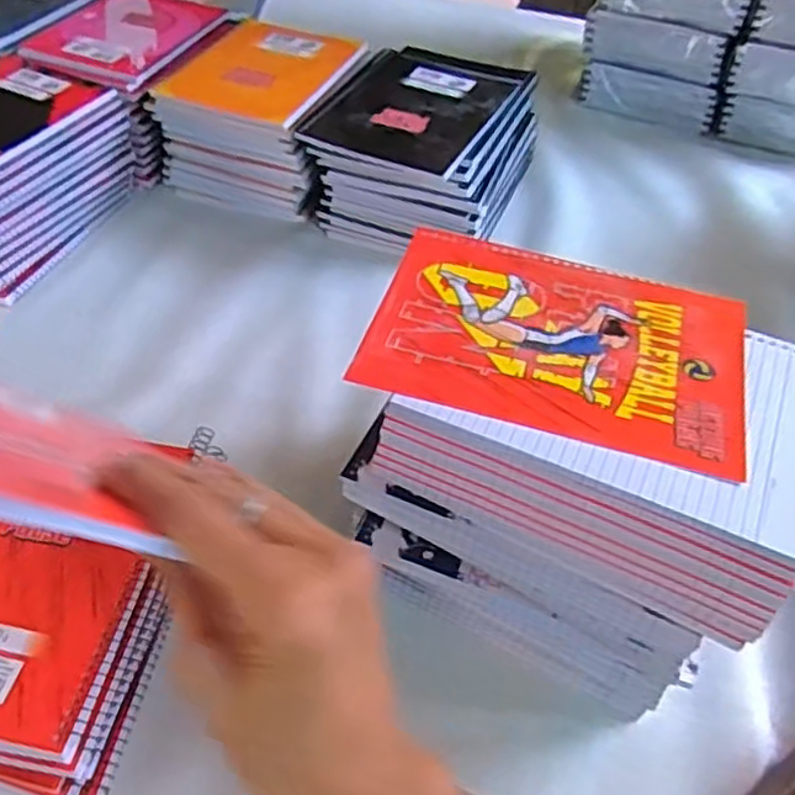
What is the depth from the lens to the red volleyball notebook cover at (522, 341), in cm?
43.5
